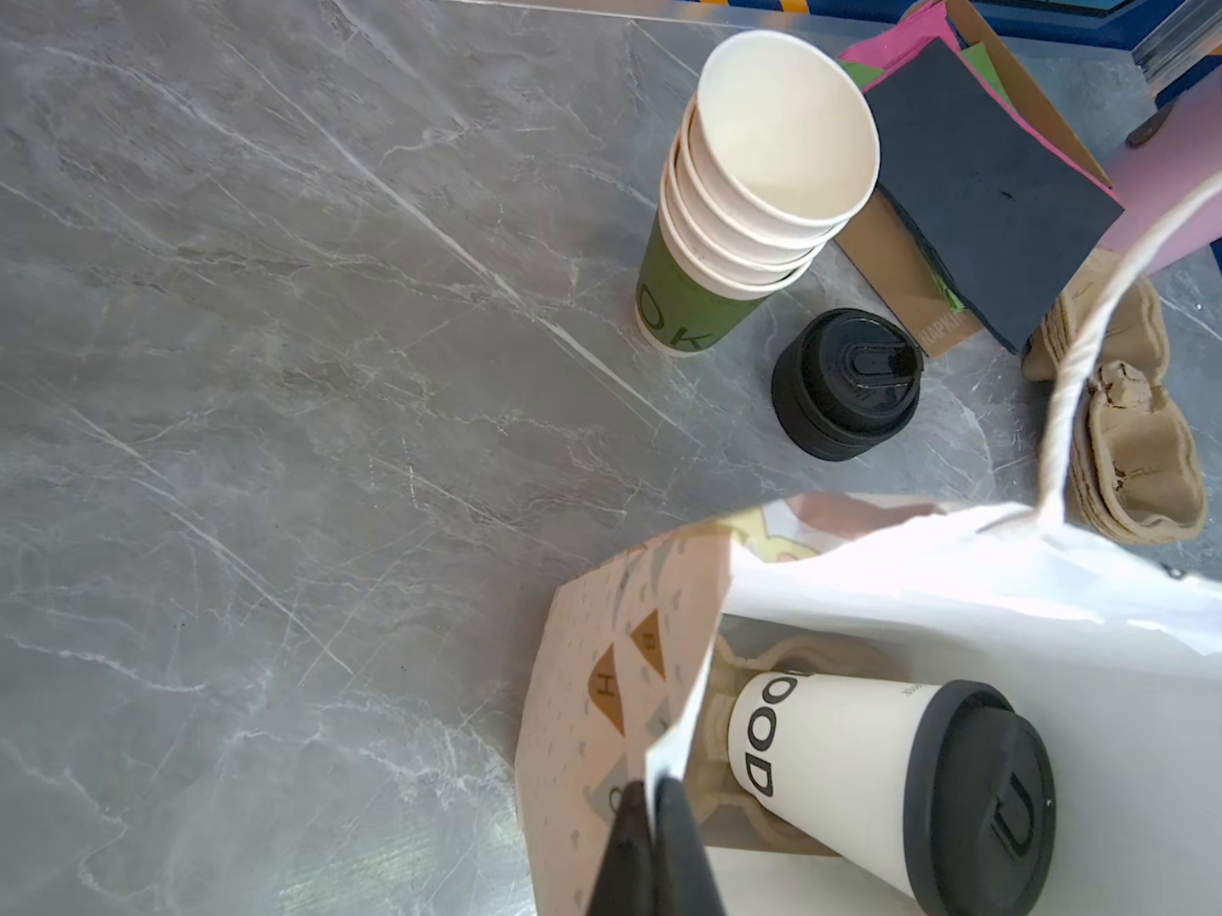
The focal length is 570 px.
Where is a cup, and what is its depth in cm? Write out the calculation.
Position in the image: (905, 770)
Endpoints: (847, 858), (965, 681)
Apparent size = √((965 − 847)² + (858 − 681)²) = 213 px
True size ≈ 8.6 cm
Distance from the camera = focal length × true size ÷ apparent size = 570 × 8.6 ÷ 213 = 23.0 cm
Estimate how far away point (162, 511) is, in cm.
29.2
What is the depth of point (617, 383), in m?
0.375
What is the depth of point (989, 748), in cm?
21.6
